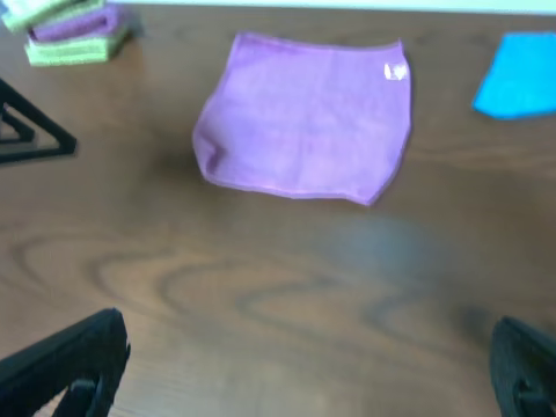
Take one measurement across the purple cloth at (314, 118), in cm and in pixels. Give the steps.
True size ~ 30.1 cm
Opposite edges: (203, 113), (409, 124)
Size in the image = sqrt((409 - 203)**2 + (124 - 113)**2) = 206 px
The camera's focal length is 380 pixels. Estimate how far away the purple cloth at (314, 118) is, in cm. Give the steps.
Depth = focal length * true size / size in the image = 380 * 30.1 / 206 = 55.5 cm
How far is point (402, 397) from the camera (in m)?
0.340
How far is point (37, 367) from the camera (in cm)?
6.7
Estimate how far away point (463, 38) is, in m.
0.607
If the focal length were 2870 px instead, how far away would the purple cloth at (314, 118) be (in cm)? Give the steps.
Depth = focal length * true size / size in the image = 2870 * 30.1 / 206 = 419.4 cm
